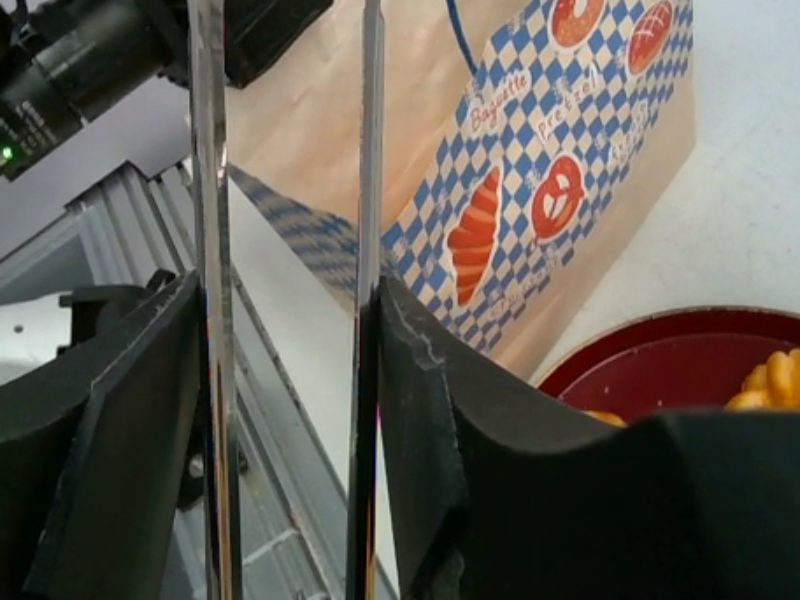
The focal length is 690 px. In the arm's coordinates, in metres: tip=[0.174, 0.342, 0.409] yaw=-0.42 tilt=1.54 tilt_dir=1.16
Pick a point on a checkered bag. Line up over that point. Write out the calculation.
Checkered bag: at (569, 132)
Spot straight below the gripper: (545, 583)
Gap right in the picture ~ 0.077 m
Gap up in the picture ~ 0.194 m
Picture right, in the arm's axes = (cos(yaw), sin(yaw)) = (cos(-0.42), sin(-0.42)) = (0.913, -0.408)
Picture up, in the arm's axes = (-sin(yaw), cos(yaw)) = (0.408, 0.913)
Move = gap right * picture right + gap up * picture up = 0.077 * (0.913, -0.408) + 0.194 * (0.408, 0.913) = (0.149, 0.146) m
Target = tip + move = (0.174, 0.342) + (0.149, 0.146) = (0.323, 0.488) m
Distance to move = sqrt(0.149**2 + 0.146**2) = 0.209 m
Lined up before the move (within 0.02 m)? 0.209 >= 0.02, so no
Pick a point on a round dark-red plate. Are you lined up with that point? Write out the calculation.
Round dark-red plate: at (690, 357)
Spot straight below the gripper: (545, 583)
Gap right in the picture ~ 0.123 m
Gap up in the picture ~ 0.131 m
Picture right, in the arm's axes = (cos(yaw), sin(yaw)) = (cos(-0.42), sin(-0.42)) = (0.913, -0.408)
Picture up, in the arm's axes = (-sin(yaw), cos(yaw)) = (0.408, 0.913)
Move = gap right * picture right + gap up * picture up = 0.123 * (0.913, -0.408) + 0.131 * (0.408, 0.913) = (0.166, 0.069) m
Target = tip + move = (0.174, 0.342) + (0.166, 0.069) = (0.340, 0.411) m
Distance to move = sqrt(0.166**2 + 0.069**2) = 0.180 m
Lined up (within 0.02 m)? 0.180 >= 0.02, so no
